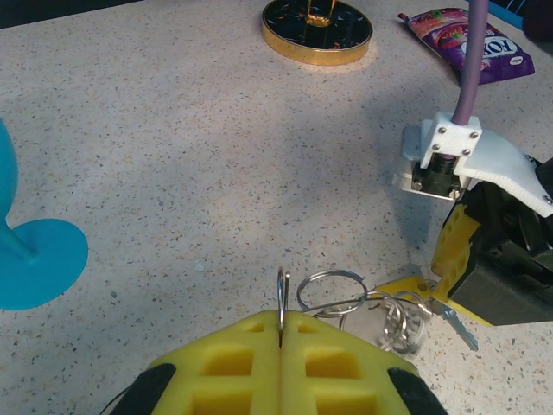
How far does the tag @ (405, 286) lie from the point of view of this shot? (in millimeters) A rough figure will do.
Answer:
267
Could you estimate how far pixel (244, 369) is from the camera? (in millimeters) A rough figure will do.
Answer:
73
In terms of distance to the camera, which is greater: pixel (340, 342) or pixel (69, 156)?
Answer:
pixel (69, 156)
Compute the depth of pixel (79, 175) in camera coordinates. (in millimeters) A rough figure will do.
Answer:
303
